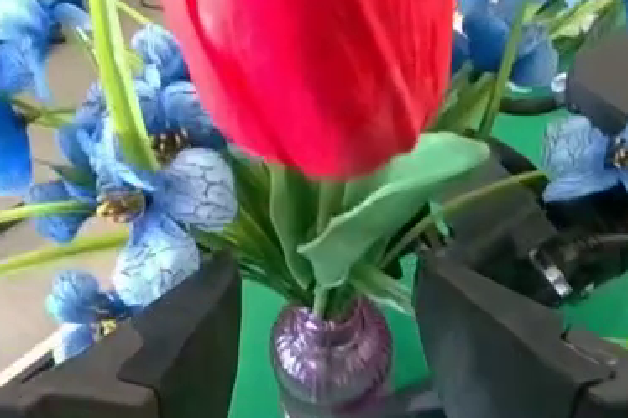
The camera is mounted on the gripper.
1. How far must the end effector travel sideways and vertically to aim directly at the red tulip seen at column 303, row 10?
0.8 cm to the left, then 5.3 cm up.
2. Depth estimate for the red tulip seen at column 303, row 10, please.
5.4 cm.
